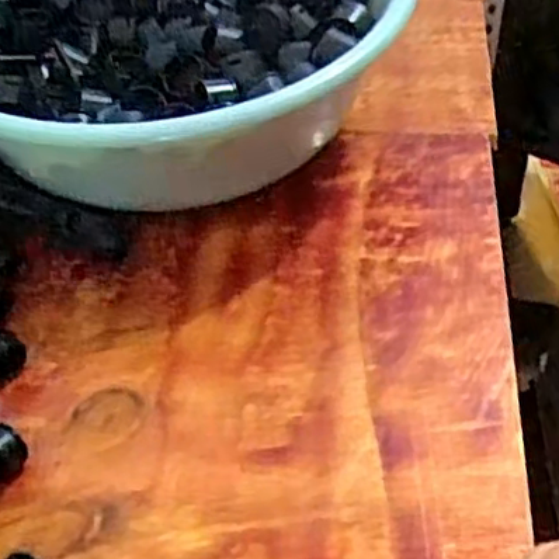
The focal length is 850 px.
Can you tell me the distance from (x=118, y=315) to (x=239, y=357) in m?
0.07

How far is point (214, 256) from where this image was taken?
471 mm

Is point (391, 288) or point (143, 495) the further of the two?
point (391, 288)

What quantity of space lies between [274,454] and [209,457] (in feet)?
0.10

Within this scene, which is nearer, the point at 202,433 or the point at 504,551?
the point at 504,551

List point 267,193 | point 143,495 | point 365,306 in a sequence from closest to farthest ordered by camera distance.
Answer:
1. point 143,495
2. point 365,306
3. point 267,193

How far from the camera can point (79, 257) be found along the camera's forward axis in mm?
476

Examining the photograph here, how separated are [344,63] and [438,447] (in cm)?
19.1

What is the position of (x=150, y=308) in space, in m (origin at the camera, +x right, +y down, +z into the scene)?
(-0.068, 0.015, 0.454)

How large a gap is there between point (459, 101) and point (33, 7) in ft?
0.92

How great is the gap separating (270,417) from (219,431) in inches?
0.96

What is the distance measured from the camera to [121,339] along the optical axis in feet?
1.44

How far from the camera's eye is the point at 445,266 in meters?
0.46

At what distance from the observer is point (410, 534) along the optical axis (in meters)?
0.35

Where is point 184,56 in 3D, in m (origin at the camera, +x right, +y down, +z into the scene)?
(-0.054, -0.126, 0.483)

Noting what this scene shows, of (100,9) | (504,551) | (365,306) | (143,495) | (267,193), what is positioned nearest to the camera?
(504,551)

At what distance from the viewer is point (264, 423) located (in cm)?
39.9

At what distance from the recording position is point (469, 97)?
1.820ft

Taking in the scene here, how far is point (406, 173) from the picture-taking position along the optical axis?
512 mm

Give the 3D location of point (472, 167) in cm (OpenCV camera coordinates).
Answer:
(11.6, -6.7, 50.7)

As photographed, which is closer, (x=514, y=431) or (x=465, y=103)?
(x=514, y=431)

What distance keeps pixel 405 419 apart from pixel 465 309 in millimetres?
73

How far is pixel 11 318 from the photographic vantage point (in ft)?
1.47
